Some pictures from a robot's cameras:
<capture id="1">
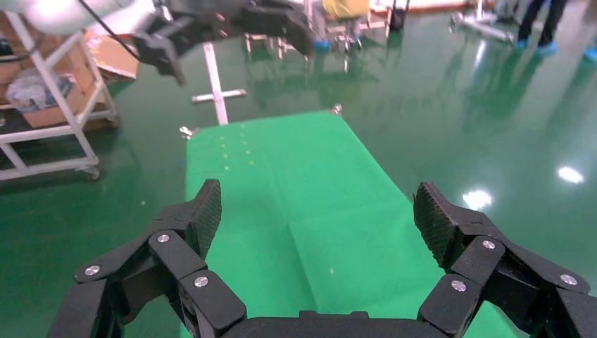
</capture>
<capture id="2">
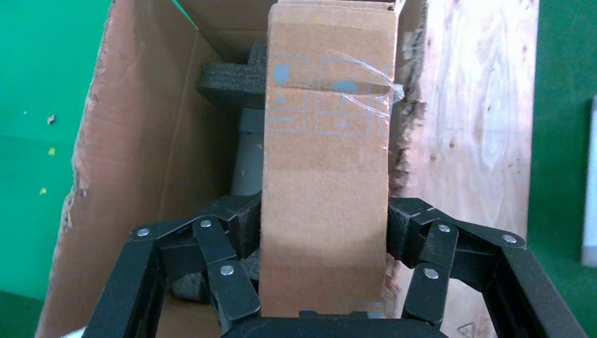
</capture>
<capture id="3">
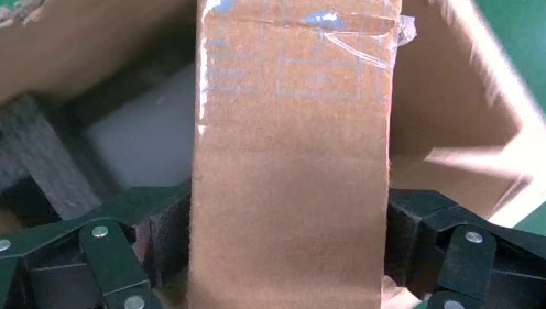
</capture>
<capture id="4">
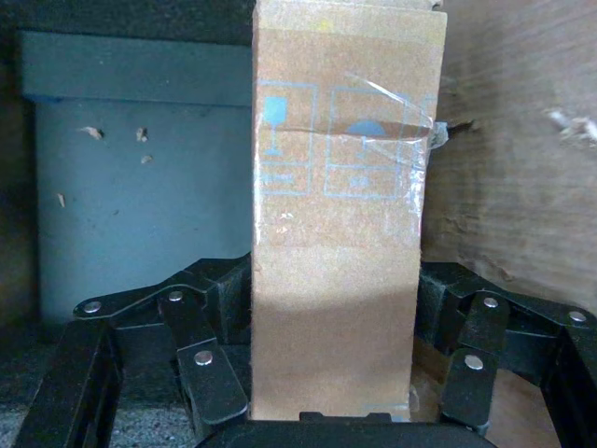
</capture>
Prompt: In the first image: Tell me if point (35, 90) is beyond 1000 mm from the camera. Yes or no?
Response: yes

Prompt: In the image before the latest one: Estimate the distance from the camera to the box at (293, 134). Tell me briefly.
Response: About 121 mm.

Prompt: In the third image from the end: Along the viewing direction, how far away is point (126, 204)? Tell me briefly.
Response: 358 mm from the camera.

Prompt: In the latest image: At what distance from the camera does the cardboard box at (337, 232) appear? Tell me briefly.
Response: 121 mm or so.

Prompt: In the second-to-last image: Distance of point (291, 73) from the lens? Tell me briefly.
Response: 120 mm.

